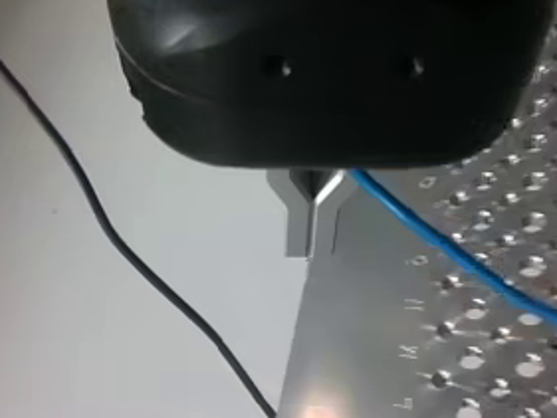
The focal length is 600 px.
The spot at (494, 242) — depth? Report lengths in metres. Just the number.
0.253
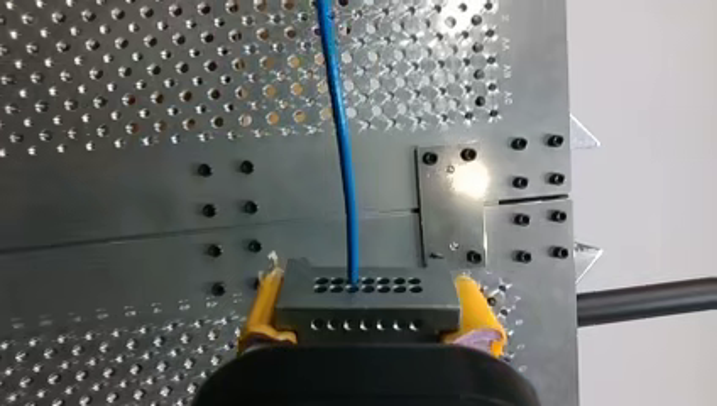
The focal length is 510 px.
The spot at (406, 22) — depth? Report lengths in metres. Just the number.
0.383
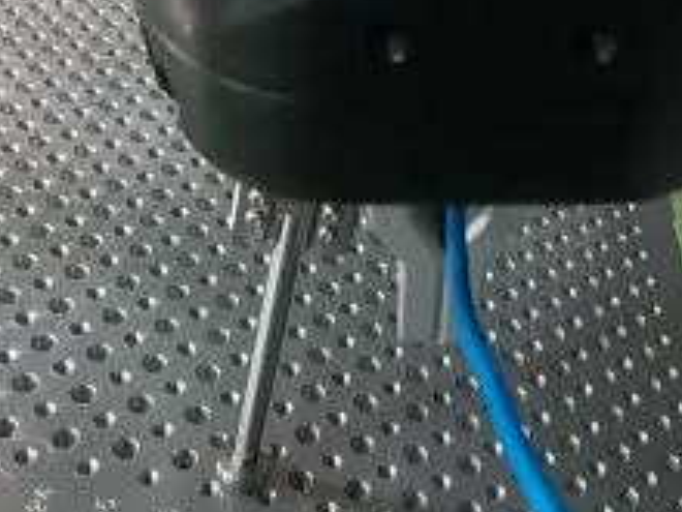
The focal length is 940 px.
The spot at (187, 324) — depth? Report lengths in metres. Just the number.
0.367
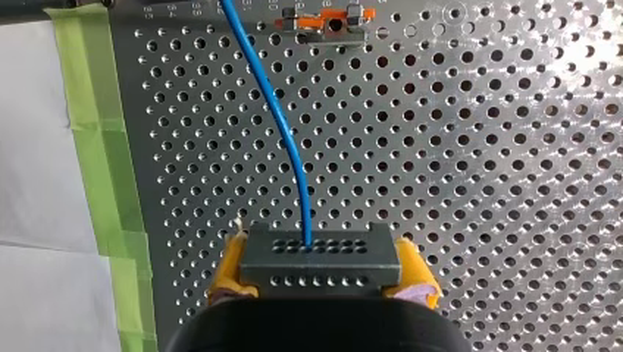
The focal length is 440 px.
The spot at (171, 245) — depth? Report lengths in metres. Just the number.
0.406
